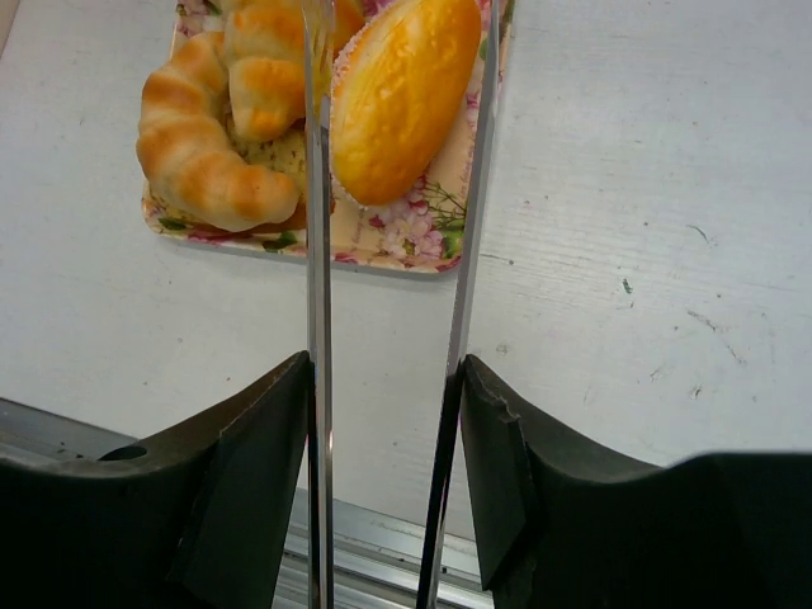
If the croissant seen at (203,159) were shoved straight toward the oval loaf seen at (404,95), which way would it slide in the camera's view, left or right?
right
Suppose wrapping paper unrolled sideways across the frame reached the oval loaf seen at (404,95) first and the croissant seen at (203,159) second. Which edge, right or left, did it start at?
right
